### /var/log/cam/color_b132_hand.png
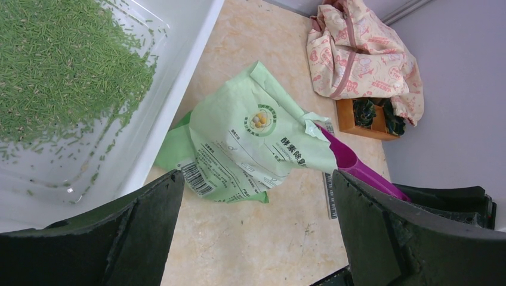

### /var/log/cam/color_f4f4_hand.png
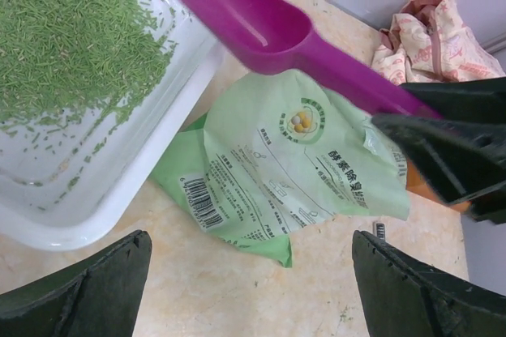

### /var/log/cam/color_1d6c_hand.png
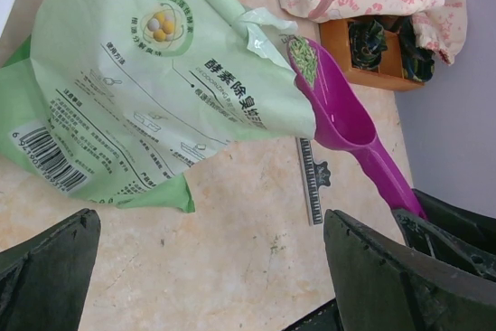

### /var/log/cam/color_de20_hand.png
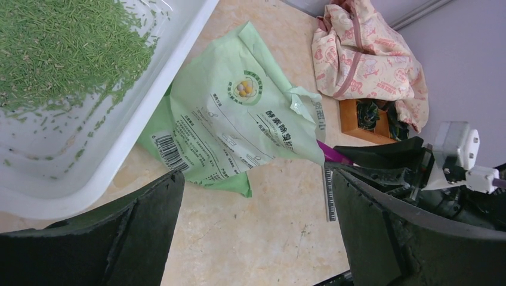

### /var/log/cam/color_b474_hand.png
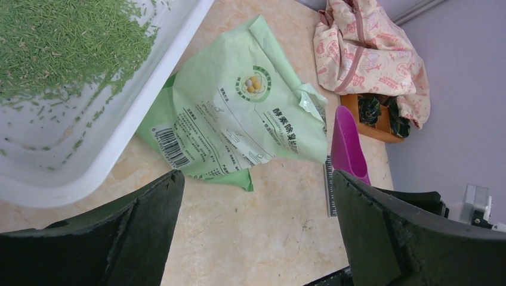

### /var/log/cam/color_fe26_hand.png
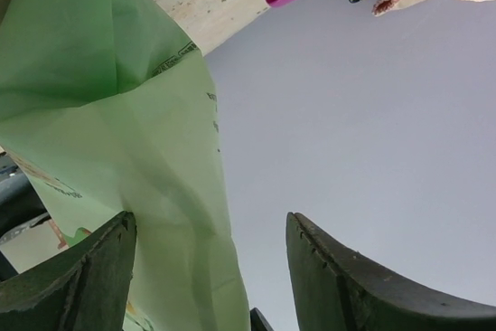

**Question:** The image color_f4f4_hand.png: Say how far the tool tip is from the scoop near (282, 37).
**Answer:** 18.0 cm from the fingertips.

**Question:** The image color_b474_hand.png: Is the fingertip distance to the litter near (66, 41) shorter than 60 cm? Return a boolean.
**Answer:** True

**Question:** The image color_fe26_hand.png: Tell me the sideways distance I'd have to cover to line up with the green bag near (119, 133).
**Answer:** Estimate: 3.2 cm to the left.

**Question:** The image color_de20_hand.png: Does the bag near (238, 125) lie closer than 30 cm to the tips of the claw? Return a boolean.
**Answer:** True

